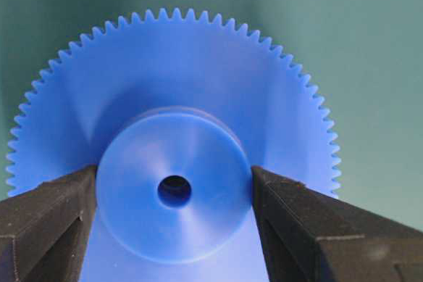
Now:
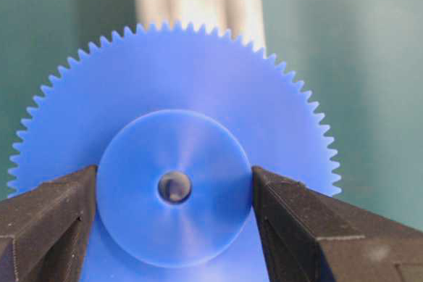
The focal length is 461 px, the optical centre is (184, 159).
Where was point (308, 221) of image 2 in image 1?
on the gripper
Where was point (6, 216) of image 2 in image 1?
on the gripper
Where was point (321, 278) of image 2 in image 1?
on the gripper
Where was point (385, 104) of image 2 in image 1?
out of view
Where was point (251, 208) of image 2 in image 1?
moved
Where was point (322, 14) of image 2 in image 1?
out of view
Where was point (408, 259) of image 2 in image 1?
on the gripper
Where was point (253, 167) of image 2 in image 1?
moved
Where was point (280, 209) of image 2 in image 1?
on the gripper
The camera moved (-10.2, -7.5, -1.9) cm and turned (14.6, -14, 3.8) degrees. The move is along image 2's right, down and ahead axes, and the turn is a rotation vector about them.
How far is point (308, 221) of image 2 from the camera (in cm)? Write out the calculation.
Same point in image 1: it moves with the camera, so can't triangulate
Depth by eye ~ 10.9 cm
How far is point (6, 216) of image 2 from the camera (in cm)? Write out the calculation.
Same point in image 1: it moves with the camera, so can't triangulate
Depth by eye ~ 11.1 cm
